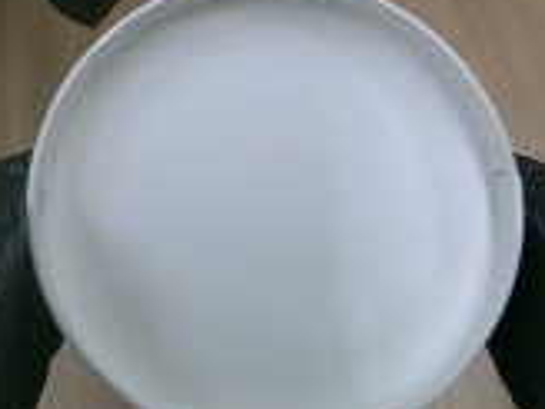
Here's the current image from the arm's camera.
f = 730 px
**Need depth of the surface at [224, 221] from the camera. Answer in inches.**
Maybe 3.2 in.

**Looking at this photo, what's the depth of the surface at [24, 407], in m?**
Close to 0.078 m.

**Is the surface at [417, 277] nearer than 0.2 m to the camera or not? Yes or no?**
Yes

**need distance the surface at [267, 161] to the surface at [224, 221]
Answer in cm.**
Just about 0.8 cm.

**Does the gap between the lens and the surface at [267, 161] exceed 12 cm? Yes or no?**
No

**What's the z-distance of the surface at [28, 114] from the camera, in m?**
0.299 m from the camera.

